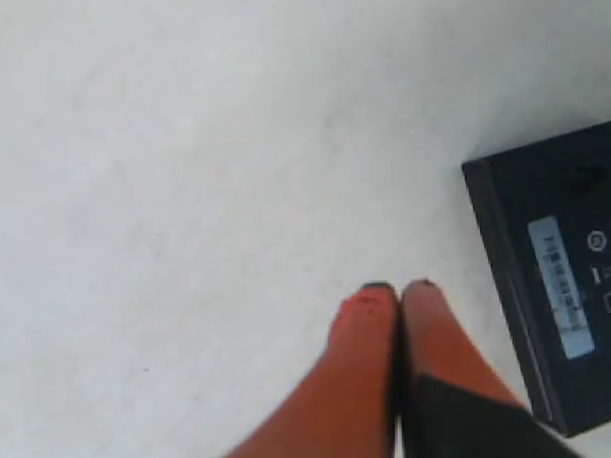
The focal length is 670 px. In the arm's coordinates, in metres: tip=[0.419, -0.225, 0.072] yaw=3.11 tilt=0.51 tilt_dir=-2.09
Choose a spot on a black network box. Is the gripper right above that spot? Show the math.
Black network box: pixel (600, 304)
Where the gripper would land: (327, 282)
Gap right in the image ≈ 0.075 m
Gap up in the image ≈ -0.005 m
Image right, in the arm's axes = (cos(yaw), sin(yaw)) = (cos(3.11), sin(3.11)) = (-1.000, 0.032)
Image up, in the arm's axes = (-sin(yaw), cos(yaw)) = (-0.032, -1.000)
Move = gap right × image right + gap up × image up = 0.075 × (-1.000, 0.032) + (-0.005) × (-0.032, -1.000) = (-0.075, 0.007) m
Goal = tip + move = (0.419, -0.225) + (-0.075, 0.007) = (0.344, -0.218) m
Length of the move = √((-0.075)² + 0.007²) = 0.075 m
Lined up (within 0.02 m)? 0.075 ≥ 0.02, so no
